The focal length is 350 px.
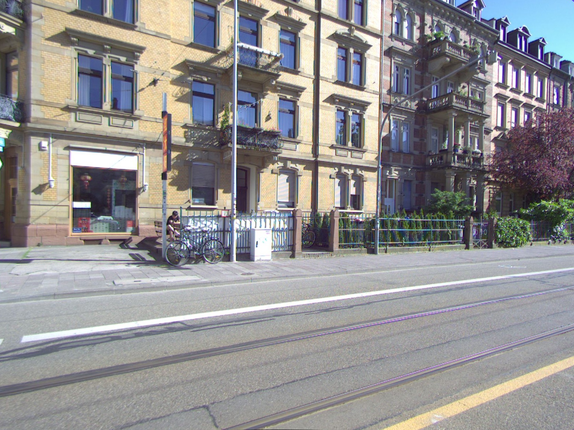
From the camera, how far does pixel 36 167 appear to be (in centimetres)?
1314

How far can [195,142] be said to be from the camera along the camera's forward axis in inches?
640

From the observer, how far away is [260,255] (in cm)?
1115

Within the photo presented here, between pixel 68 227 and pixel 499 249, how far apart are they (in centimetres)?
1866

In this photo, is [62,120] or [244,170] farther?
[244,170]

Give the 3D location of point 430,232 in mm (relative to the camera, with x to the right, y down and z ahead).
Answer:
(6843, 797, 16988)

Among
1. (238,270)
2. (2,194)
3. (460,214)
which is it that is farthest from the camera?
(460,214)

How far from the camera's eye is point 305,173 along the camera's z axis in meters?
19.8

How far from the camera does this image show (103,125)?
1424 cm

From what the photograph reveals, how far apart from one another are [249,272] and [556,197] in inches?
884

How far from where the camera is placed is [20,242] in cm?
1290

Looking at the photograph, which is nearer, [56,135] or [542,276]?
[542,276]

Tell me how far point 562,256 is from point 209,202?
15.5 m

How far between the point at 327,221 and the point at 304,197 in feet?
20.0

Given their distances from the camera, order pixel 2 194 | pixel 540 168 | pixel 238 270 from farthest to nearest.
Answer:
pixel 540 168, pixel 2 194, pixel 238 270

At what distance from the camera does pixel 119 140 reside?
1461 cm

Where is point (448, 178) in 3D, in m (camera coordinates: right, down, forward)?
(10.51, -2.29, 23.21)

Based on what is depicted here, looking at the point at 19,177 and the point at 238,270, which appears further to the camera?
the point at 19,177

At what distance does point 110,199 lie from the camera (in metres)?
14.9

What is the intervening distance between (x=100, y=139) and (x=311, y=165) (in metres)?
10.7

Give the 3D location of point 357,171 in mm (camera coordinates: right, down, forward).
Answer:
(4259, -2517, 21579)

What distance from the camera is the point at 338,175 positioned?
69.1ft

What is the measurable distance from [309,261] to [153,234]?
790 centimetres
